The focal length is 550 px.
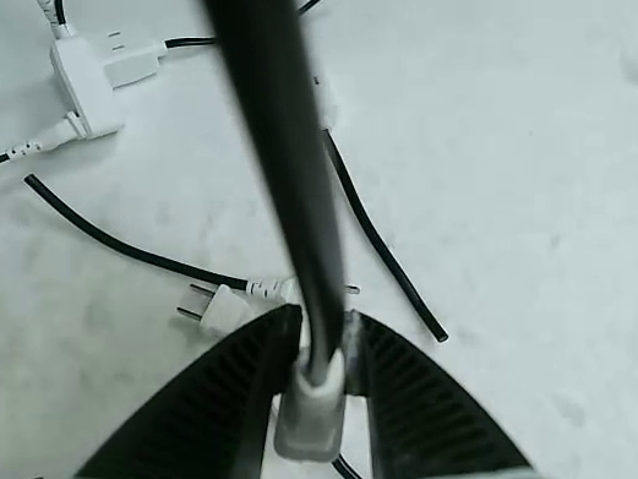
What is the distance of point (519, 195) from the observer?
0.935ft

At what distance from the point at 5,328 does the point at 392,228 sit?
19.1cm

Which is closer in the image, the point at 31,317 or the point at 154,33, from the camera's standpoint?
the point at 31,317

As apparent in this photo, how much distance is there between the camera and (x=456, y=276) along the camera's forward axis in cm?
26.5

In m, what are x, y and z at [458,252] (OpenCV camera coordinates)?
(0.069, 0.007, 0.271)

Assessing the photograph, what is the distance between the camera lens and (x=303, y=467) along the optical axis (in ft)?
0.749

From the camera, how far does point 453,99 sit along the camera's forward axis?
31.9 centimetres

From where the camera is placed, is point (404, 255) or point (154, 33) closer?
point (404, 255)

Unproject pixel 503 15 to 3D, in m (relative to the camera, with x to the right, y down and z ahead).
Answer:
(0.118, -0.142, 0.350)

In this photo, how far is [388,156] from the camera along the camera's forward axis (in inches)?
11.91

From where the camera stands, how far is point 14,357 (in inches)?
10.29

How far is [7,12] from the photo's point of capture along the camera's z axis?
0.380 metres

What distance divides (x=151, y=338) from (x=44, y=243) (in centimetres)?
8.1

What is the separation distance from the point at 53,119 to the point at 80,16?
8.6cm

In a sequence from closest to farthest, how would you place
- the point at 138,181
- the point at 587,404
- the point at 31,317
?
the point at 587,404 → the point at 31,317 → the point at 138,181

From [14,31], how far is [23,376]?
23.5 cm

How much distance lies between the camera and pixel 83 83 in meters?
0.291
